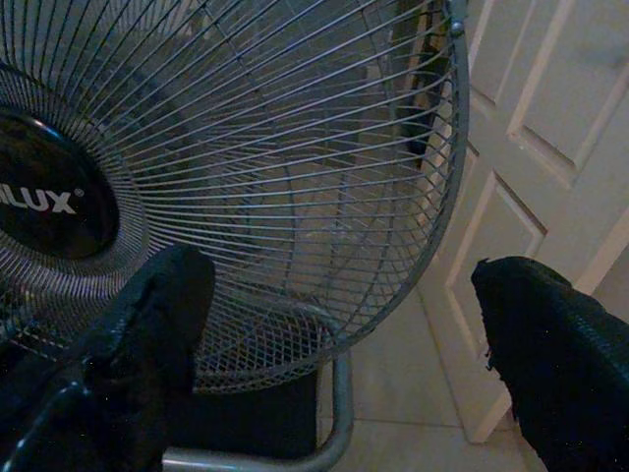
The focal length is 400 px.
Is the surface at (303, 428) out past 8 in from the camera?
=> Yes.
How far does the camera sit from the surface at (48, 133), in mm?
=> 186 mm.
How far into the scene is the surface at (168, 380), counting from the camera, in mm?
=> 71 mm.
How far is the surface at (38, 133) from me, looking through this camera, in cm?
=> 18.6 cm.
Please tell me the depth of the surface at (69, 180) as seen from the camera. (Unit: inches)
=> 7.6 in.
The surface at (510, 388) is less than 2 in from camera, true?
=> No.
